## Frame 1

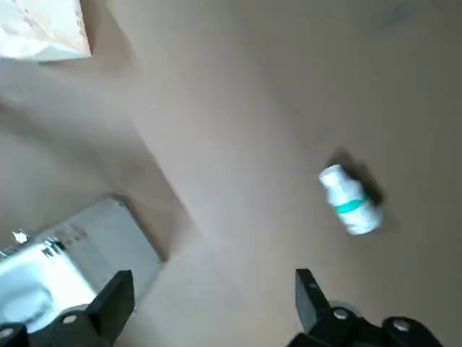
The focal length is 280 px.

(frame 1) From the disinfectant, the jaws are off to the left as seen in the photo.
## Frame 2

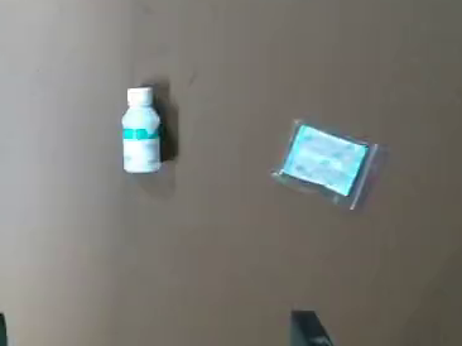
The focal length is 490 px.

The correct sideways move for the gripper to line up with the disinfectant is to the left.
